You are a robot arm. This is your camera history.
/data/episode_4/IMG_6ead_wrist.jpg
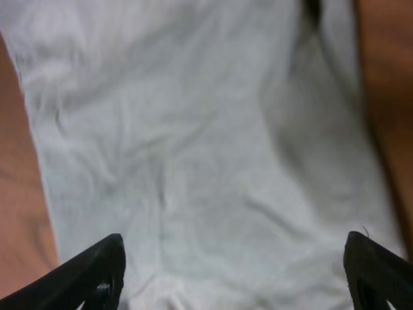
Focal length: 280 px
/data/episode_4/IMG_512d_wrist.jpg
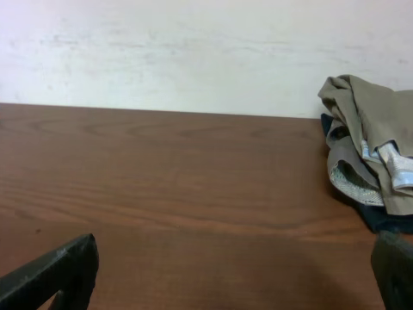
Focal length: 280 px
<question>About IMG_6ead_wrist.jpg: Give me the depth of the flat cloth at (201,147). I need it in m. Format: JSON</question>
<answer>{"value_m": 0.215}</answer>
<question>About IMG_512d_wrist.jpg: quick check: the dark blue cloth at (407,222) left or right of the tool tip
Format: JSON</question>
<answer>{"value": "right"}</answer>
